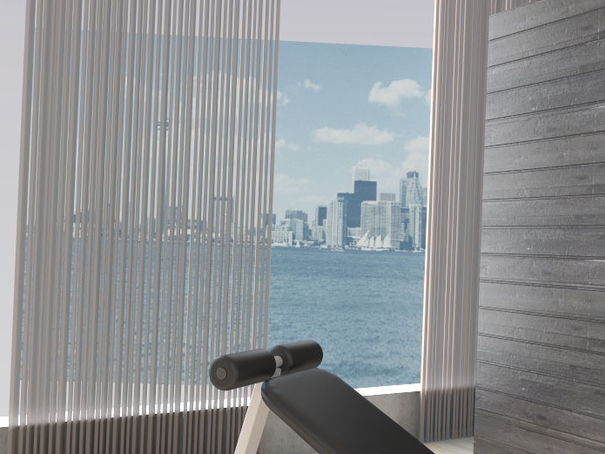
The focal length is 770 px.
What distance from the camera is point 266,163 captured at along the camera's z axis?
3572mm

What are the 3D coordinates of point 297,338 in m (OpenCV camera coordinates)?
(-0.21, 4.73, 32.72)

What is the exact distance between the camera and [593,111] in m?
3.09

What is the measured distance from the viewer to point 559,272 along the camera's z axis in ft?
10.5

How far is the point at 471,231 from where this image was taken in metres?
4.20

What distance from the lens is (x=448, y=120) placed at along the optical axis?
4.14 m

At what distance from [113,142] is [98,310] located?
69cm

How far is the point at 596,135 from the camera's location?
3071mm

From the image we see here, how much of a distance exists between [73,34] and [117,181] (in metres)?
0.60

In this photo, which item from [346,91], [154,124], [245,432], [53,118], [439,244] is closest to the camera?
[245,432]

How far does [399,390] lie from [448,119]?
4.86ft

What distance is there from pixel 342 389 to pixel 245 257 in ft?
5.22

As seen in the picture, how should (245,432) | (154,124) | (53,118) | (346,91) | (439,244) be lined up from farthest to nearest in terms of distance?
(346,91) → (439,244) → (154,124) → (53,118) → (245,432)

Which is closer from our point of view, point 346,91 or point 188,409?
point 188,409

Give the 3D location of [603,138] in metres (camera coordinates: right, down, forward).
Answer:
(1.21, -0.35, 3.04)

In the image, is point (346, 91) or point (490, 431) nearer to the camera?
point (490, 431)

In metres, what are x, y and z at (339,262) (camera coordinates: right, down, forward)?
(1.60, 1.52, 32.80)

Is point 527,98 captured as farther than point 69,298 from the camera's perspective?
Yes

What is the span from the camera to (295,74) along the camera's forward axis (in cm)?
3303

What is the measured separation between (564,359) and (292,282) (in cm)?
2973

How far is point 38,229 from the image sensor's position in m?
3.08

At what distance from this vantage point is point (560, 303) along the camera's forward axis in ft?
10.5

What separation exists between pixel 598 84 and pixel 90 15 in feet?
6.78
